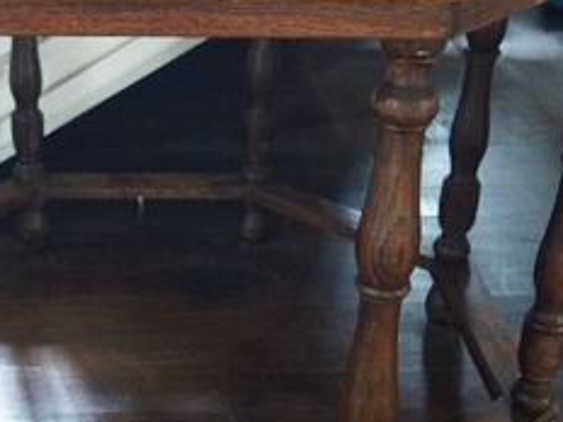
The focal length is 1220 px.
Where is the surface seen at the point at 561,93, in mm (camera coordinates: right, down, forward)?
(508, -214, 2319)

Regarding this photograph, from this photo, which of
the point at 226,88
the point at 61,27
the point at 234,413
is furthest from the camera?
the point at 226,88

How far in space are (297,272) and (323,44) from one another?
1.01m

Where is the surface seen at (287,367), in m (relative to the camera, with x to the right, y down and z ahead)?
(0.01, 0.19, 1.46)

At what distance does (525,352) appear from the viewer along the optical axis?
3.99 feet

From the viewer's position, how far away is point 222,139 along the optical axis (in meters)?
2.07

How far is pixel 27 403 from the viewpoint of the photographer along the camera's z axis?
1.35 meters

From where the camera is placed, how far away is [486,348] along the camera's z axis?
1351 millimetres

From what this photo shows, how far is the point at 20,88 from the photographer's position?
1.60 m

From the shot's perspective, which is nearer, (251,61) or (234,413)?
(234,413)

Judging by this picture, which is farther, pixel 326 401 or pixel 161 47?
pixel 161 47

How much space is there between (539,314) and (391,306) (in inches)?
12.5

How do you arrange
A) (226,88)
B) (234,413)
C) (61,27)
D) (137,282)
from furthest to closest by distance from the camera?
(226,88) → (137,282) → (234,413) → (61,27)

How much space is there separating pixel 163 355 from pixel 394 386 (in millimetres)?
548

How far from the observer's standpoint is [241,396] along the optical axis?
55.2 inches

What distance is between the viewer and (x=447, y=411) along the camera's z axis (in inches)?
55.4

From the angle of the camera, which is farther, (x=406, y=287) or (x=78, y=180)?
(x=78, y=180)

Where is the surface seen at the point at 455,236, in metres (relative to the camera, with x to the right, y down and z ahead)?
(0.20, 0.03, 1.47)

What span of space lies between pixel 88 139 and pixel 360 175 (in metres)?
0.46

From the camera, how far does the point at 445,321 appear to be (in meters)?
1.55

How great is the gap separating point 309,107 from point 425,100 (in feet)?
4.47

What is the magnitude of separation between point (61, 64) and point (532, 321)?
2.98 ft

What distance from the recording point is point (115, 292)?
1.59 m
